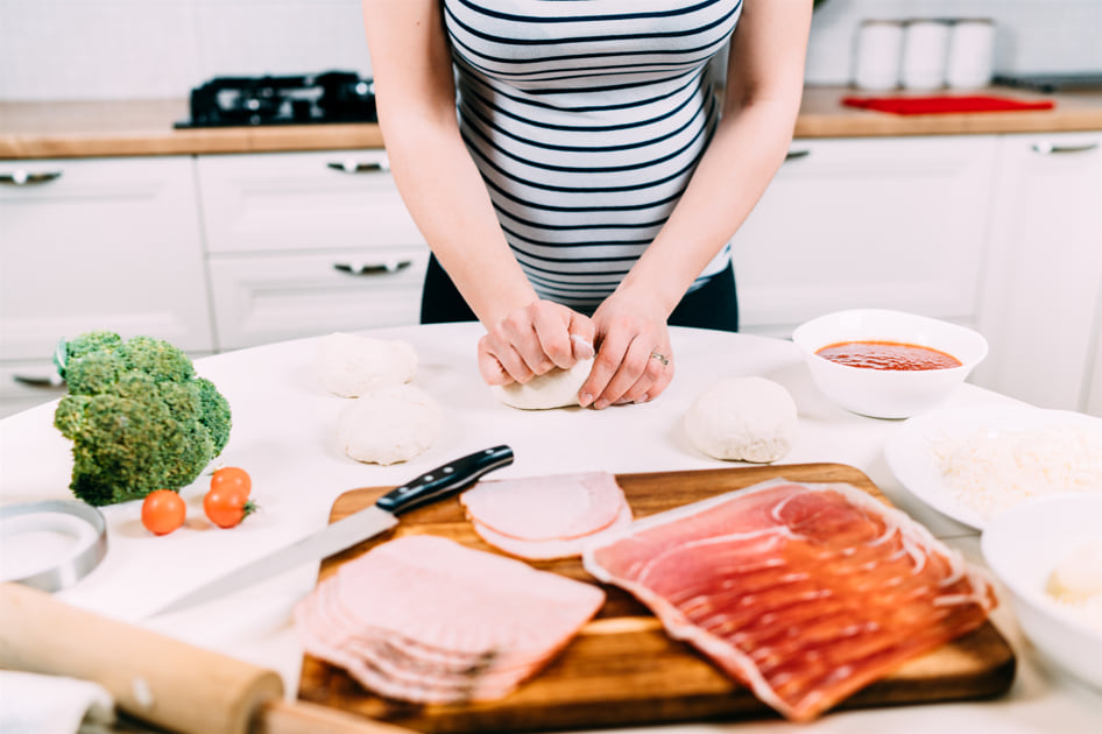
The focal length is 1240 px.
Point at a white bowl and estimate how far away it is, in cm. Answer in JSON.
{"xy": [888, 381], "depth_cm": 102.6}
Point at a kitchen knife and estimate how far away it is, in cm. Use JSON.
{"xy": [353, 526], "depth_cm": 86.5}
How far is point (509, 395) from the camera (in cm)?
108.1
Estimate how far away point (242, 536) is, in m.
0.895
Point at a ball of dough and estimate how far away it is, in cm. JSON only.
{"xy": [743, 421], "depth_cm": 97.4}
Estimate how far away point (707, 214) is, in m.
1.206
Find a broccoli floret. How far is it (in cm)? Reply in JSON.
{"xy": [135, 416], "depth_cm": 90.8}
